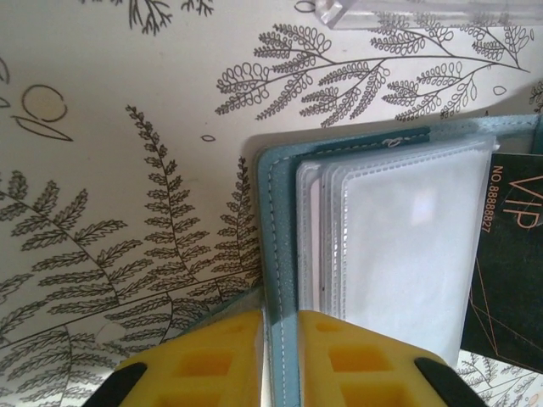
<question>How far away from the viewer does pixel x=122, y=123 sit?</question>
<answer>Estimated at 72 mm.</answer>
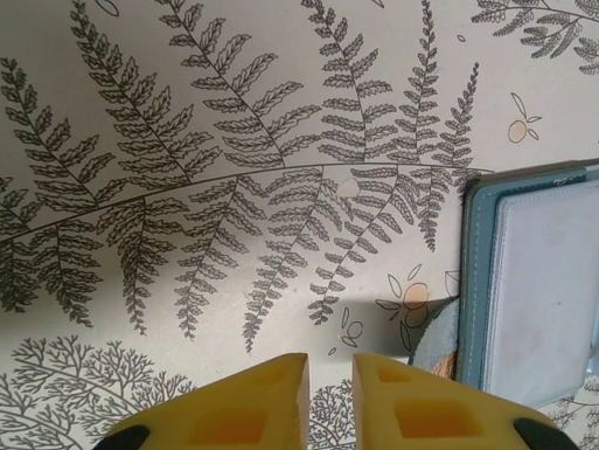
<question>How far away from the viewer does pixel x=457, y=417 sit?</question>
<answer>Estimated at 69 mm.</answer>
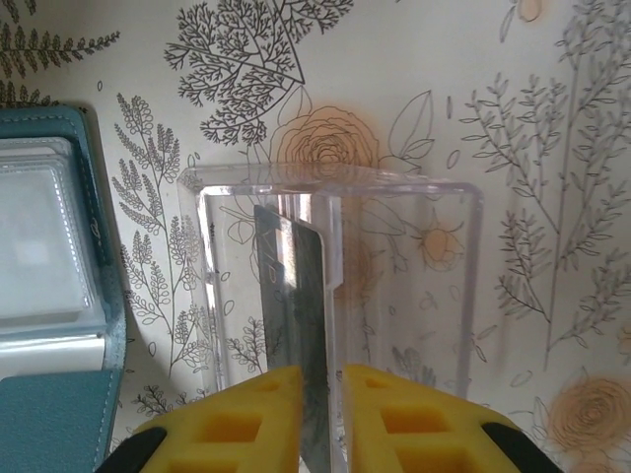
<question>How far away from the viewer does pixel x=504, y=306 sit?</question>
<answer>Estimated at 163 mm.</answer>
